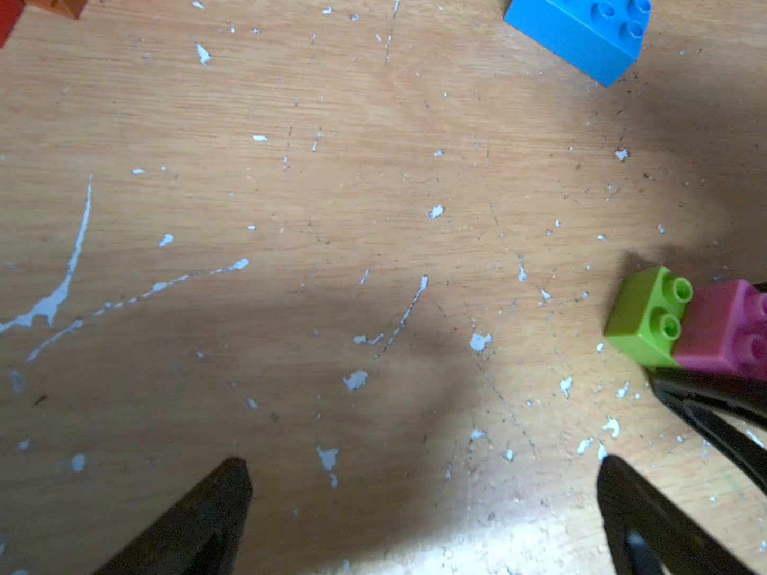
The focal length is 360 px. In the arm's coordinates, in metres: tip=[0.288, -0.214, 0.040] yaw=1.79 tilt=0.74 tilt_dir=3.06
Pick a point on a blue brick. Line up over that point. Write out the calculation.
Blue brick: at (588, 23)
Spot straight below the gripper: (390, 445)
Offset right in the picture ≈ 0.083 m
Offset up in the picture ≈ 0.167 m
Picture right, in the arm's axes = (cos(yaw), sin(yaw)) = (cos(1.79), sin(1.79)) = (-0.217, 0.976)
Picture up, in the arm's axes = (-sin(yaw), cos(yaw)) = (-0.976, -0.217)
Move = offset right * picture right + offset up * picture up = 0.083 * (-0.217, 0.976) + 0.167 * (-0.976, -0.217) = (-0.181, 0.045) m
New position = tip + move = (0.288, -0.214) + (-0.181, 0.045) = (0.107, -0.169) m
Length of the move = sqrt((-0.181)^2 + 0.045^2) = 0.187 m
Lined up to begin with (within 0.02 m)? 0.187 >= 0.02, so no
